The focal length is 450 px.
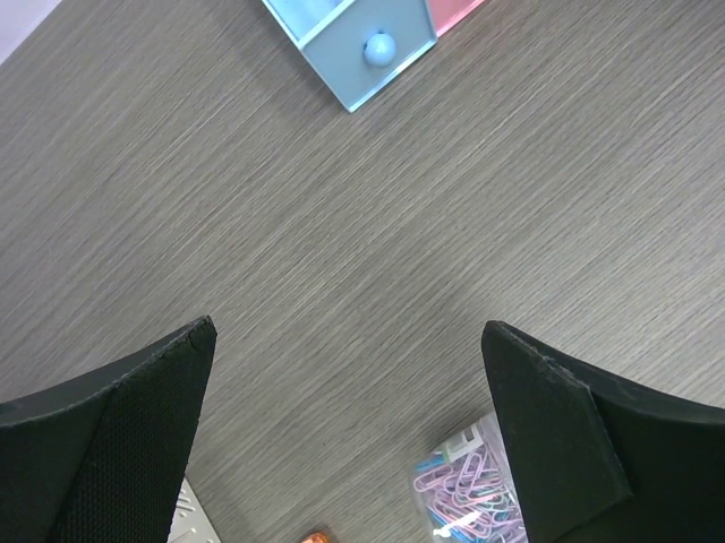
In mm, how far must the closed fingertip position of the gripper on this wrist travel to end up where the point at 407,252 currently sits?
132

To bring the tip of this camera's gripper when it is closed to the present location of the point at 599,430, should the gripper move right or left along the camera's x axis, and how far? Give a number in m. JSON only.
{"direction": "right", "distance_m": 0.047}

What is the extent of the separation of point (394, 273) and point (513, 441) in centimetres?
16.0

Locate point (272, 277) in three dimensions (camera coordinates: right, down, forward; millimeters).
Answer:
(-61, 2, 297)

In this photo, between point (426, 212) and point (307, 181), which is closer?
point (426, 212)

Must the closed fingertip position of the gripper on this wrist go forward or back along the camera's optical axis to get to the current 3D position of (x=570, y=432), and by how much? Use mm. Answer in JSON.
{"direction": "back", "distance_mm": 57}

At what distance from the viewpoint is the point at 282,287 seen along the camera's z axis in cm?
29.4

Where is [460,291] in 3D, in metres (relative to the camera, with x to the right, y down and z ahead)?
(0.057, 0.010, 0.261)

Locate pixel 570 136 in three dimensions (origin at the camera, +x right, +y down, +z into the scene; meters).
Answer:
(0.121, -0.080, 0.258)

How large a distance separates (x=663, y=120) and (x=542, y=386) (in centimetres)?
21.8

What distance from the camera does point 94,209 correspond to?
350mm

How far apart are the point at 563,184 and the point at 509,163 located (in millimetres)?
33

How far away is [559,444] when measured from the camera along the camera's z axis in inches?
3.81

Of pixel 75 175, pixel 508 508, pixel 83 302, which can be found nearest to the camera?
pixel 508 508

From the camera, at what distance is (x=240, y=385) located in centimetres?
29.1

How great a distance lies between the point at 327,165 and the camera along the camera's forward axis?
0.299 meters

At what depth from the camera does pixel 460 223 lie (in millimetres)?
268

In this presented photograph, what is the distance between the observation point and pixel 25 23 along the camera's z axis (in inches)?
15.69

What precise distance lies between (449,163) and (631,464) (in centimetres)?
22.7

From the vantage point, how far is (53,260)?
0.354 metres

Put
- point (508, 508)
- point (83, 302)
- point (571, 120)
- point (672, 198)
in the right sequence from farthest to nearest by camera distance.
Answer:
1. point (83, 302)
2. point (571, 120)
3. point (672, 198)
4. point (508, 508)

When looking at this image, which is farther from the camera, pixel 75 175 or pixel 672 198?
pixel 75 175

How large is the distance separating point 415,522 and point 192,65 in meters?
0.358

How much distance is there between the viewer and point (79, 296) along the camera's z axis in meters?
0.341

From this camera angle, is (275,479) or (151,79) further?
(151,79)

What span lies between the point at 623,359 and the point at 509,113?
0.155 meters

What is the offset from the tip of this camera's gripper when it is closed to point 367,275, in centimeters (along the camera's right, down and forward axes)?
(0.6, -1.7, 12.9)
